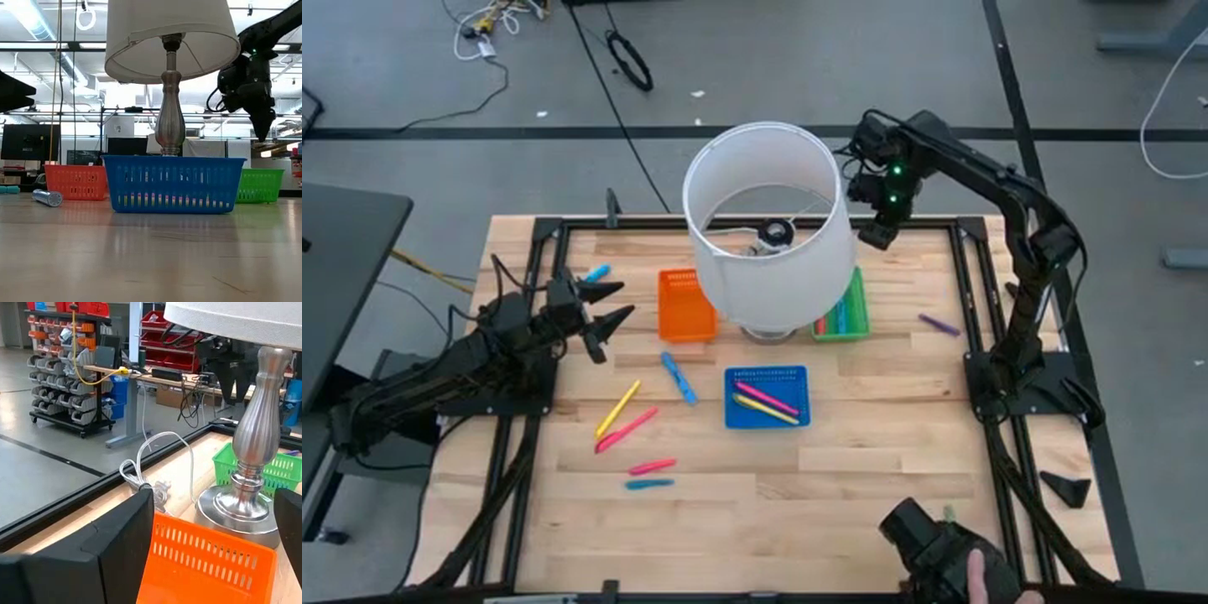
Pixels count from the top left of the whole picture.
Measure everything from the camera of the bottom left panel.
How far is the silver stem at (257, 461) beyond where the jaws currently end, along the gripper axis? 8.7 inches
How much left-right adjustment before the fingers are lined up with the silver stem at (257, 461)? right 2.8 inches
